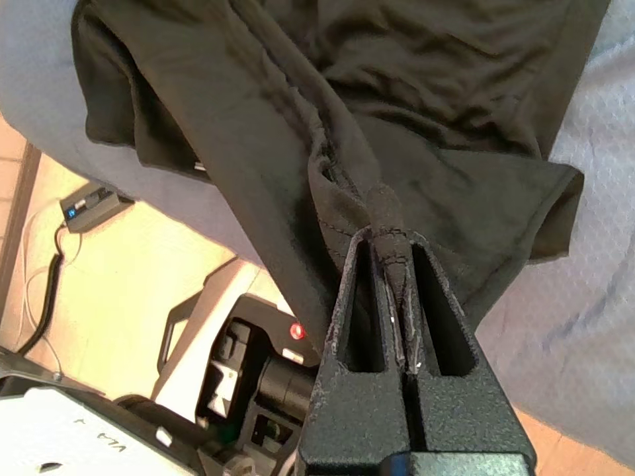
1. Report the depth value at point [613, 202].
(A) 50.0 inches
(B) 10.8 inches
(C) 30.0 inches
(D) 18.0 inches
(B)
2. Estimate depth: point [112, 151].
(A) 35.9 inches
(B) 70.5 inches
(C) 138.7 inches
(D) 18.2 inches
(D)
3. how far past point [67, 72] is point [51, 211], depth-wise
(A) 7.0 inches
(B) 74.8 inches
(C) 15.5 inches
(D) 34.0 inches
(D)
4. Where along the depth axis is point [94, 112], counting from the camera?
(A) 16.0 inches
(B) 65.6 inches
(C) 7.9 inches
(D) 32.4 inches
(A)
